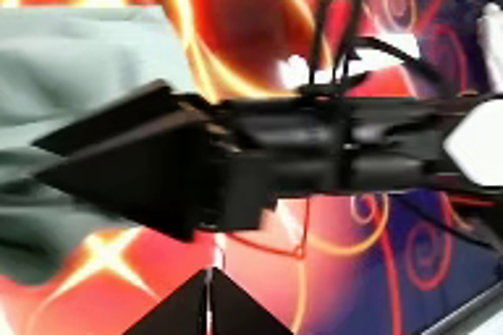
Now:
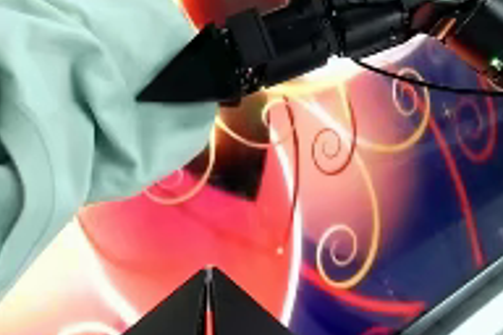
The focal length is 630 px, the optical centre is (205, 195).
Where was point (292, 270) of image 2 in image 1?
hidden
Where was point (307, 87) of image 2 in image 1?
hidden
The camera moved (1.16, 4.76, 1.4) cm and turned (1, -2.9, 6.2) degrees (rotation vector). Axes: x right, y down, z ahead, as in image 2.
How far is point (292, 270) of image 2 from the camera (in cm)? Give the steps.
In image 1: hidden, so can't triangulate
Estimated depth ≈ 58.4 cm
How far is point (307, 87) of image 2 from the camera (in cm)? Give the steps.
In image 1: hidden, so can't triangulate
Estimated depth ≈ 63.0 cm
